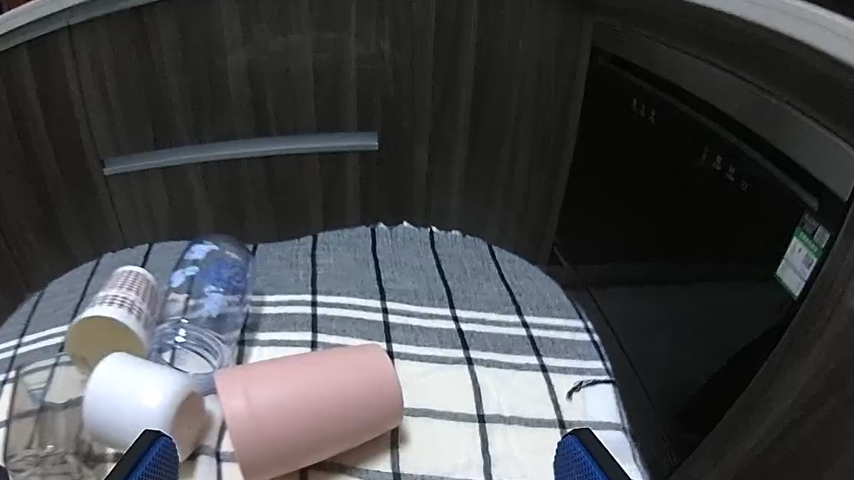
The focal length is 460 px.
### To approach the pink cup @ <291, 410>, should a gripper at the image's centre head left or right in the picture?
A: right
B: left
B

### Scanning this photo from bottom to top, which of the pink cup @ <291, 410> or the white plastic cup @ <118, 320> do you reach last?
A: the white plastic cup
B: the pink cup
A

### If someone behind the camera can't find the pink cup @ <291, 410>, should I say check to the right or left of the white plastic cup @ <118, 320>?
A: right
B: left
A

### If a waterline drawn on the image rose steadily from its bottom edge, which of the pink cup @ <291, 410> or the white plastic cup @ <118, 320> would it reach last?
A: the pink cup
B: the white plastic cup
B

